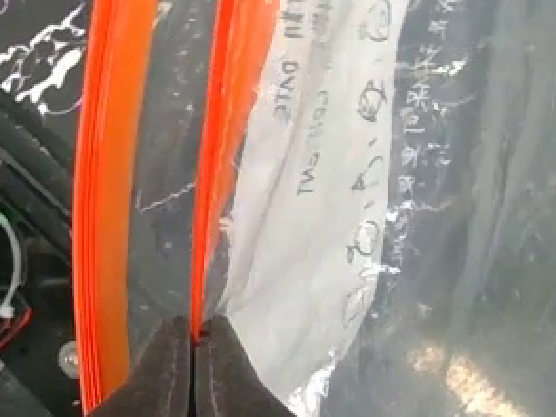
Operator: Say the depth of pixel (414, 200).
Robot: around 0.370 meters
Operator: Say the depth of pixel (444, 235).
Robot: around 0.365 meters
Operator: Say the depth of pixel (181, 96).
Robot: around 0.407 meters
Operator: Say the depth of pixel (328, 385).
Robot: around 0.381 meters
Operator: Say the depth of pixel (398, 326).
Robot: around 0.371 meters
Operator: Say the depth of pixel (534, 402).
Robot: around 0.354 meters
